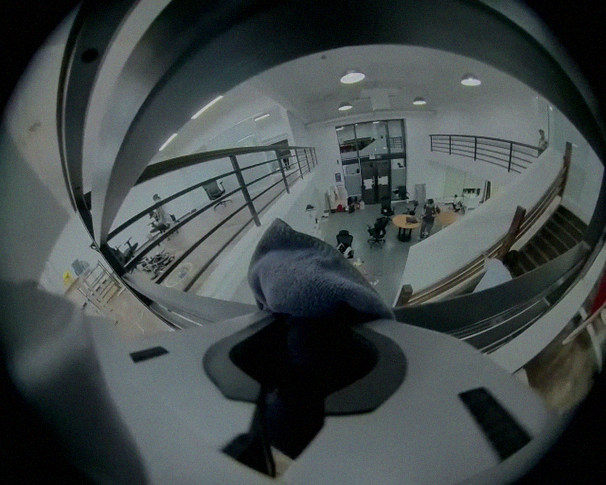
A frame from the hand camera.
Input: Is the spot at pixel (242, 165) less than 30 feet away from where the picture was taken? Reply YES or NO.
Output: YES
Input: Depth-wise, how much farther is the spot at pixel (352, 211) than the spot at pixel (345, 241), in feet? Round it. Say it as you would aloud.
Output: twelve feet
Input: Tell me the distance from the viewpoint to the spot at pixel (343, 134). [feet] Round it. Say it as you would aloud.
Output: twenty-one feet
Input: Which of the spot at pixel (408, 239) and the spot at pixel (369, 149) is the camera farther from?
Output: the spot at pixel (369, 149)
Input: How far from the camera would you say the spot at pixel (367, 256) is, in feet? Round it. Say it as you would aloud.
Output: sixteen feet
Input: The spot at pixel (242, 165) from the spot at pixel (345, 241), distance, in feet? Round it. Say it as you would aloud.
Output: fifteen feet
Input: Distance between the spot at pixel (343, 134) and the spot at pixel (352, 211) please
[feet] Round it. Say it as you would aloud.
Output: fourteen feet
